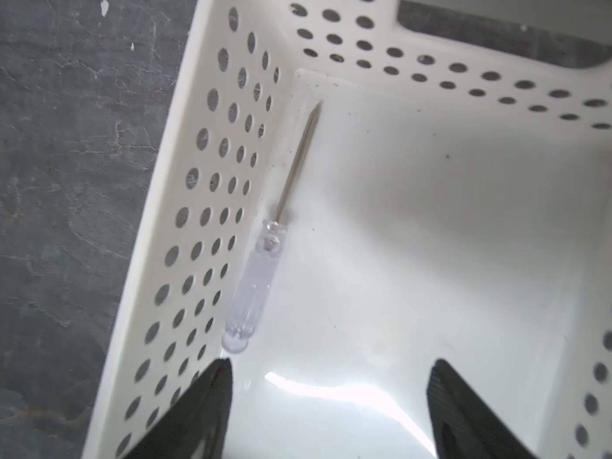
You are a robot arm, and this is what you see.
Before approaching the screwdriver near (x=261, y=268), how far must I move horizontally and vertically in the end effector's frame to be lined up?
2.0 in to the left and 1.0 in down
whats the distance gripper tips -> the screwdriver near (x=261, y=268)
3.9 in
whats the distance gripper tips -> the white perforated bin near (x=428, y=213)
3.9 in
